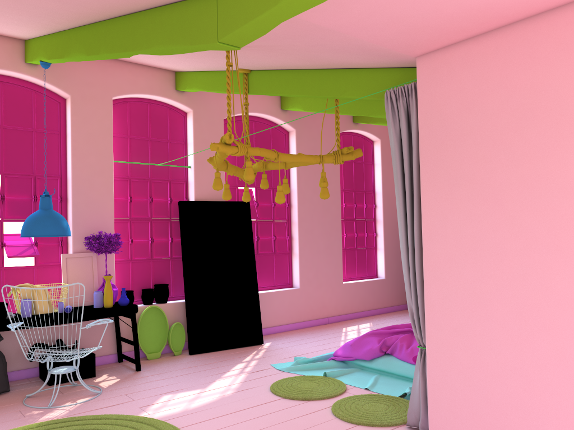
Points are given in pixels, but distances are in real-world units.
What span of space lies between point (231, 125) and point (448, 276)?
2200 mm

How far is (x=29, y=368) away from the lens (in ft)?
19.7

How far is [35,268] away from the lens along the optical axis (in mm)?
6289

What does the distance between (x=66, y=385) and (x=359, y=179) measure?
6.63 meters

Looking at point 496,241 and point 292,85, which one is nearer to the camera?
point 496,241

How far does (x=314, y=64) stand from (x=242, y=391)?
3.42m

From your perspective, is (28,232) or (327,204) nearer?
(28,232)

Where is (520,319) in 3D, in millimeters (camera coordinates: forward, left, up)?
(3081, -1447, -612)

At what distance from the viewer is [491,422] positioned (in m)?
3.22

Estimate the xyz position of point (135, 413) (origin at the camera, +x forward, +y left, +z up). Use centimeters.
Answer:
(467, 142, -181)

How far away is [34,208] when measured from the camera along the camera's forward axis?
630 cm

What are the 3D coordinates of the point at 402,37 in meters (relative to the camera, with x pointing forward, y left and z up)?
(3.31, -0.77, 1.22)

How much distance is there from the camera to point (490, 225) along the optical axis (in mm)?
3231

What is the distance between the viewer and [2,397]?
5.25 meters

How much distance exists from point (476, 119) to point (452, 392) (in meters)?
1.88

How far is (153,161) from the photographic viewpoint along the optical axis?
24.1 ft

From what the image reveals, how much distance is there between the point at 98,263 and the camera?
6578mm

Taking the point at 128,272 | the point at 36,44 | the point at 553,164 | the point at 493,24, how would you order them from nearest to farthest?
1. the point at 553,164
2. the point at 493,24
3. the point at 36,44
4. the point at 128,272

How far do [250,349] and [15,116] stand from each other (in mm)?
4391

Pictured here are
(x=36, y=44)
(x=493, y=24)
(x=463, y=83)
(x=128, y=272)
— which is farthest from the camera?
(x=128, y=272)

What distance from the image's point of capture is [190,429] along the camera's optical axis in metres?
4.24

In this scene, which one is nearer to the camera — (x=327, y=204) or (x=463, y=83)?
(x=463, y=83)

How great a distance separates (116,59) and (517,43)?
5.44 meters
